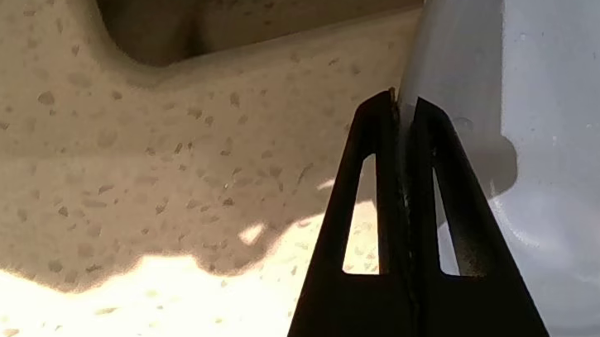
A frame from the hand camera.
Range to the point at column 518, row 230?
(A) 98.3 centimeters (B) 53.8 centimeters (C) 29.5 centimeters (D) 16.2 centimeters

D

Range to the point at column 88, row 54?
(A) 14.1 centimeters (B) 36.8 centimeters (C) 22.8 centimeters (D) 8.7 centimeters

A

Range to the point at column 69, row 13?
(A) 19.8 centimeters (B) 41.2 centimeters (C) 28.6 centimeters (D) 13.7 centimeters

D

Range to the point at column 221, row 196?
(A) 8.3 centimeters (B) 16.0 centimeters

B

